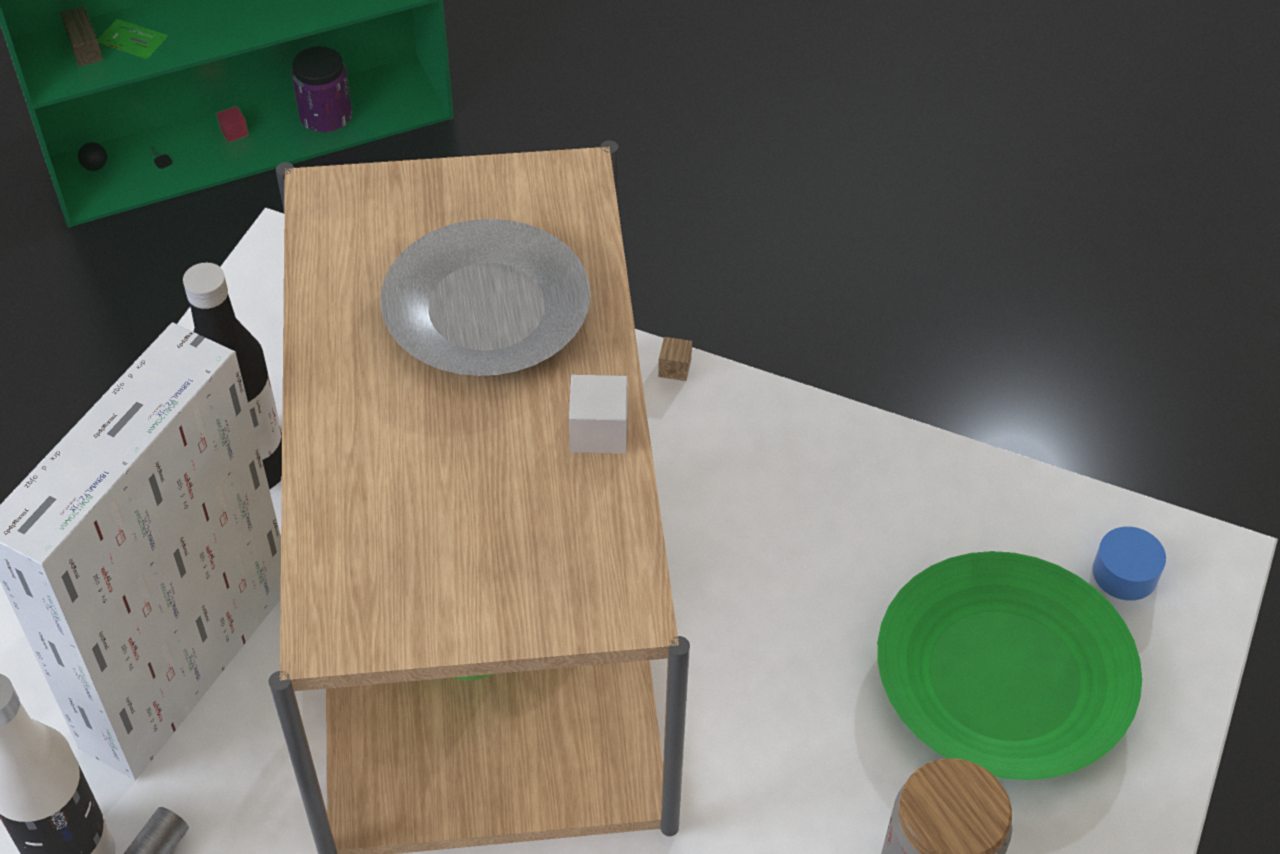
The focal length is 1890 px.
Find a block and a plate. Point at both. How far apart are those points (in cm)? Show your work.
Block: pixel (598, 414), depth: about 123.2 cm
Plate: pixel (485, 297), depth: about 133.8 cm
Gap across the image: about 11.7 cm
Depth gap = 133.8 - 123.2 = 10.6 cm
Total distance = sqrt(gap across the image^2 + depth gap^2) = sqrt(11.7^2 + 10.6^2) = 15.8 cm
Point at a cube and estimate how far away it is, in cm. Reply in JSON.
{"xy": [675, 358], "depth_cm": 160.9}
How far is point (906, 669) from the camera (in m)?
1.438
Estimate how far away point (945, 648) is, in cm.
146.0
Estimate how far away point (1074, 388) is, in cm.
260.6
